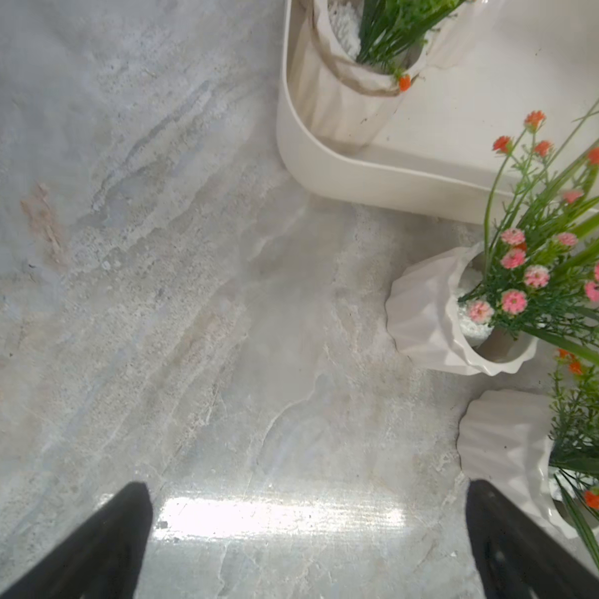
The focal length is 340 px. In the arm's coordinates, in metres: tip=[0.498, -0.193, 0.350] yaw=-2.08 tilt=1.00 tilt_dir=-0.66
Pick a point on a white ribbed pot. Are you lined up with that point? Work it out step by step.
White ribbed pot: pixel (423, 300)
Spot straight below the gripper: (250, 500)
Error right in the picture ≈ 0.102 m
Error up in the picture ≈ 0.115 m
Picture right, in the arm's axes = (cos(yaw), sin(yaw)) = (cos(-2.08), sin(-2.08)) = (-0.487, -0.873)
Picture up, in the arm's axes = (-sin(yaw), cos(yaw)) = (0.873, -0.487)
Move = error right * picture right + error up * picture up = 0.102 * (-0.487, -0.873) + 0.115 * (0.873, -0.487) = (0.051, -0.145) m
New position = tip + move = (0.498, -0.193) + (0.051, -0.145) = (0.549, -0.338) m
Distance to move = sqrt(0.051^2 + (-0.145)^2) = 0.154 m
Lined up (within 0.02 m)? 0.154 >= 0.02, so no
